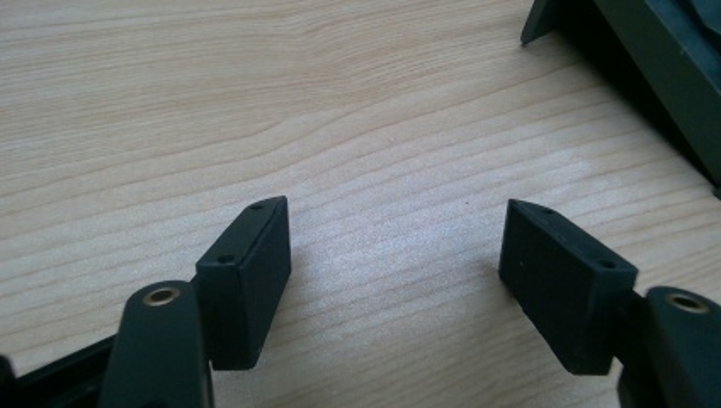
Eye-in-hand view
Report the depth value at the spot at (322, 209). [centimeters]
Roughly 11.9 centimeters
Which is the closer of the two, the spot at (691, 55) or the spot at (538, 264)?
The spot at (538, 264)
In this picture, how far from the camera is the spot at (177, 141)? [centimeters]
Roughly 13.2 centimeters
What is the true 3D distance from the spot at (691, 55) to the spot at (283, 138)? [centimeters]
Roughly 13.2 centimeters
Is the spot at (429, 311) less than 5 centimeters away from where the picture was taken?
Nope
